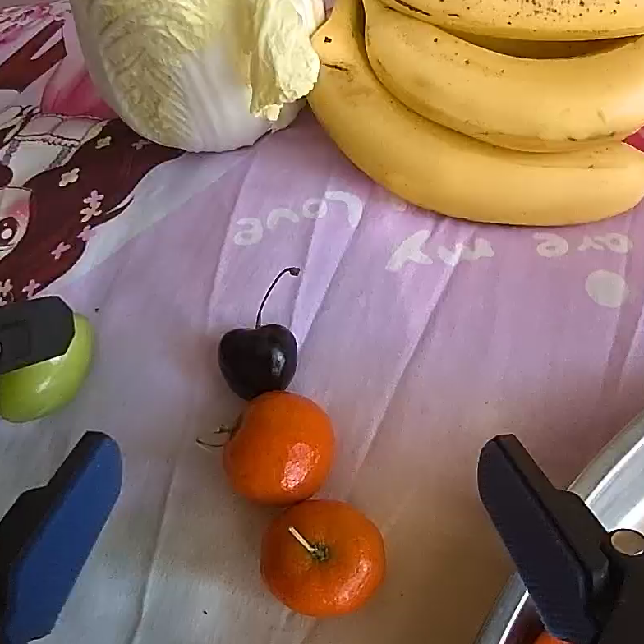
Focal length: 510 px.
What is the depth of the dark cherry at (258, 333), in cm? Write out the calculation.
True size ≈ 2.4 cm
Opposite edges: (224, 333), (293, 334)
Size in pixels = √((293 − 224)² + (334 − 333)²) = 69 px
Depth = focal length × true size ÷ size in pixels = 510 × 2.4 ÷ 69 = 17.7 cm
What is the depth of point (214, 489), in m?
0.165
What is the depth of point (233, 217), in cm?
22.0
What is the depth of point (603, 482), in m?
0.115
